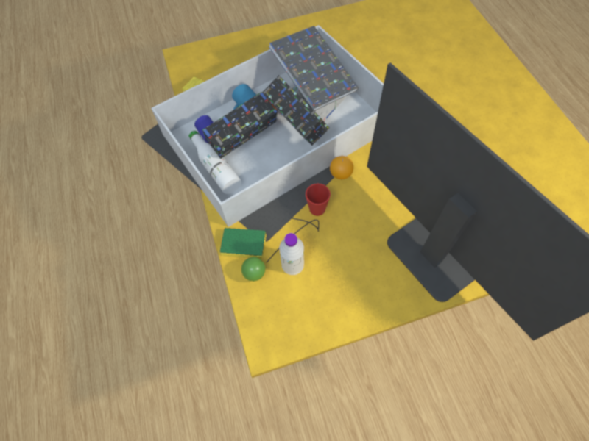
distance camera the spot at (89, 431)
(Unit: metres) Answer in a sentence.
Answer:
In camera coordinates, the spot at (89, 431) has a depth of 1.68 metres.
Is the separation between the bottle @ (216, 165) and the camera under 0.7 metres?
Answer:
no
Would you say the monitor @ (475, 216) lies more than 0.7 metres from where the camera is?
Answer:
yes
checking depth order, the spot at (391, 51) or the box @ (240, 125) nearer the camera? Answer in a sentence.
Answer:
The spot at (391, 51) and the box @ (240, 125) differ in depth, and the closer of them is the box @ (240, 125).
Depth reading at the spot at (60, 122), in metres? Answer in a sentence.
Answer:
From the lens, the spot at (60, 122) is about 2.43 metres away.
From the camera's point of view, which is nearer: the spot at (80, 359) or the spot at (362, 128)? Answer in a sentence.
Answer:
For the spot at (80, 359) versus the spot at (362, 128), closer to the camera is the spot at (362, 128).
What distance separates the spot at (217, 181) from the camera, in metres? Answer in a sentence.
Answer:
The distance from the camera to the spot at (217, 181) is 1.23 metres.
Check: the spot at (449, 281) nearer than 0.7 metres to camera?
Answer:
no
